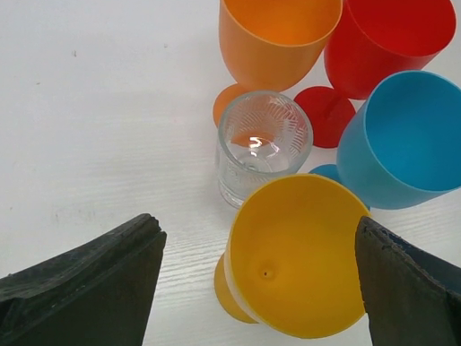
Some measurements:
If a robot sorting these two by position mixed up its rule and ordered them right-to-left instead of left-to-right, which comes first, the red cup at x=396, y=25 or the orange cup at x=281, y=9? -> The red cup
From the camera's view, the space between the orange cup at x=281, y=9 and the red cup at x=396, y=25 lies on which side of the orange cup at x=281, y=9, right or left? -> Right
